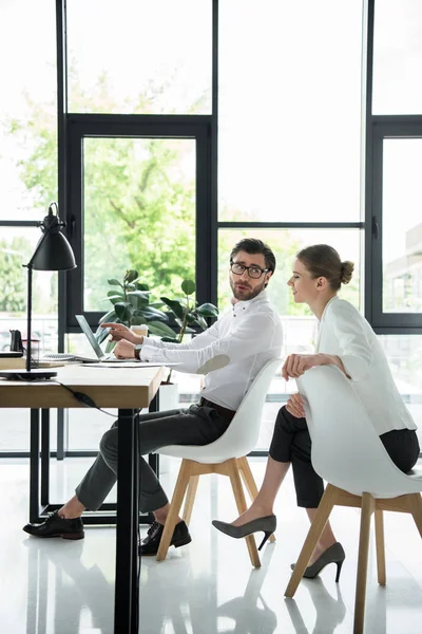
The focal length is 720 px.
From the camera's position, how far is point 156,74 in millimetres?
4633

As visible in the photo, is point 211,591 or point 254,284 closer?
point 211,591

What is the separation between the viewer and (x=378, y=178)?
4.64 metres

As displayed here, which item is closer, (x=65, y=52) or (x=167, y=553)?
(x=167, y=553)

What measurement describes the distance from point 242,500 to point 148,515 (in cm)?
65

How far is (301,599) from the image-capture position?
2373 millimetres

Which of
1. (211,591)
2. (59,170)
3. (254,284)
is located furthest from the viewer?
(59,170)

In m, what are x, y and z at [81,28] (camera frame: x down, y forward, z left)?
(-1.83, 4.60, 0.82)

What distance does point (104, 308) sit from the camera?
464 centimetres

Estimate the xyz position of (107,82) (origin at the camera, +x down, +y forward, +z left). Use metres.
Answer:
(-1.49, 4.61, 0.66)

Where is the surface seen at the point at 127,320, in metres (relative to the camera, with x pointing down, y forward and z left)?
(0.02, 4.00, 0.46)

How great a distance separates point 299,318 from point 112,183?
58.3 inches

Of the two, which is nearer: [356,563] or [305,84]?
[356,563]

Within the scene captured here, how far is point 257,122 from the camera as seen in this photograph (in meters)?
4.68

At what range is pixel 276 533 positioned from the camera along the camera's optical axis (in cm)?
315

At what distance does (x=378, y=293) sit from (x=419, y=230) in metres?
0.48

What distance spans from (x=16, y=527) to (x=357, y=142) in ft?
10.3

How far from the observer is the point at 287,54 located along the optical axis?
468 cm

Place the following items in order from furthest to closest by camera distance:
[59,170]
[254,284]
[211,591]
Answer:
[59,170] > [254,284] > [211,591]

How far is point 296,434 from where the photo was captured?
255 centimetres

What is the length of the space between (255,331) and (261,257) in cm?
36

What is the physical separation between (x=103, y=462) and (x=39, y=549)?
1.55 feet

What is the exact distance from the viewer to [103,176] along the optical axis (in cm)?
464
